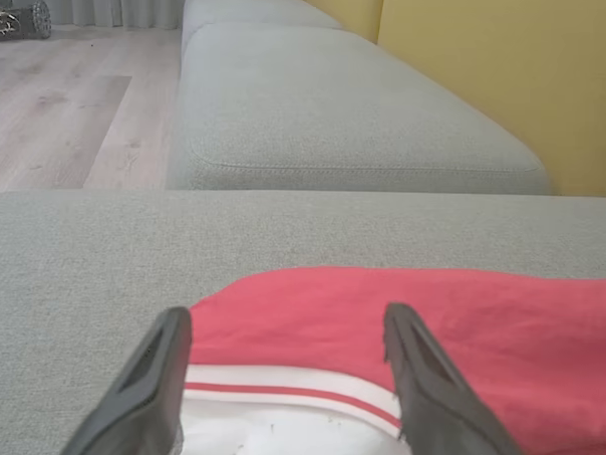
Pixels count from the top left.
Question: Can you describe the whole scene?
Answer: A gripper is held over a red and white piece of fabric lying on a grey upholstered surface. Behind it is more grey cushioning with a yellow upholstered part on the right. A pale wood-look floor is visible at the upper left.

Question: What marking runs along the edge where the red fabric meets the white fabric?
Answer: There is a white band with a thin red stripe running through it.

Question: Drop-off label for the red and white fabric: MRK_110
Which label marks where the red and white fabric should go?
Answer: The red and white fabric should go to MRK_110.

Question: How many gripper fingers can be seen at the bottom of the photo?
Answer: Two gripper fingers

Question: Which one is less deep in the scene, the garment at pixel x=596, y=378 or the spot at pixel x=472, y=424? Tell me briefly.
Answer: Going with the spot at pixel x=472, y=424.

